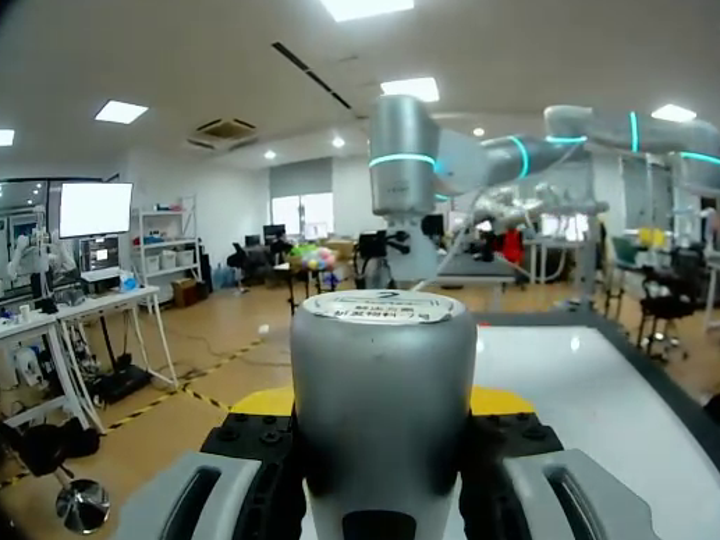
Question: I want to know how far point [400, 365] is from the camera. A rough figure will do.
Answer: 6 centimeters.

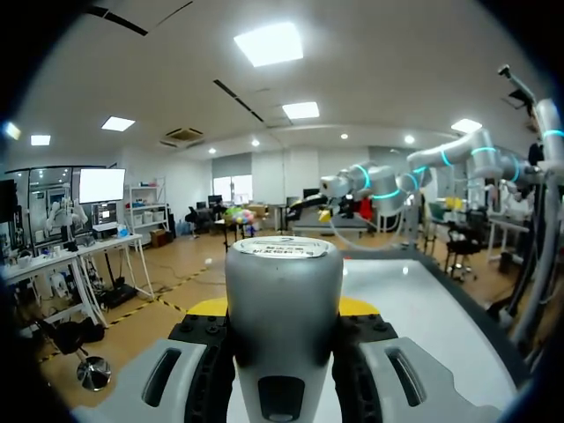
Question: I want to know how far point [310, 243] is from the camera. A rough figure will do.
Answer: 8 centimeters.

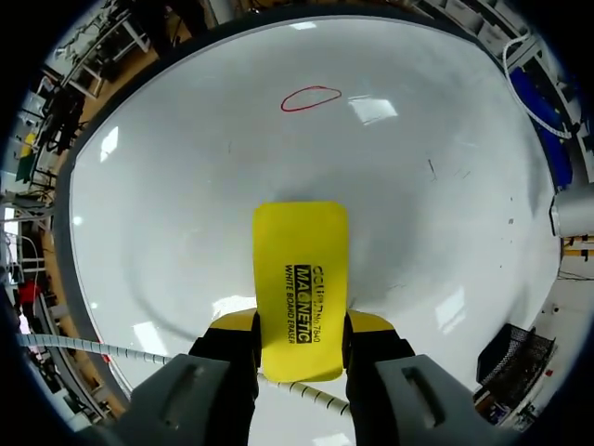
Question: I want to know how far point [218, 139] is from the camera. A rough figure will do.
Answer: 13 centimeters.

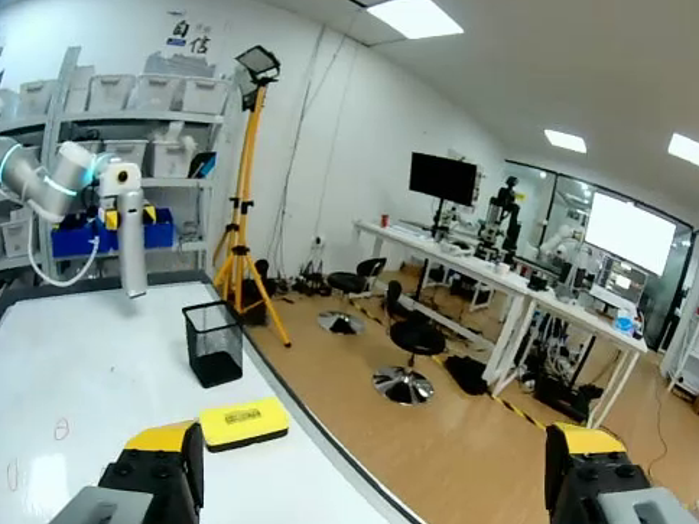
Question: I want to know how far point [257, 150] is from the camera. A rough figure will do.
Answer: 243 centimeters.

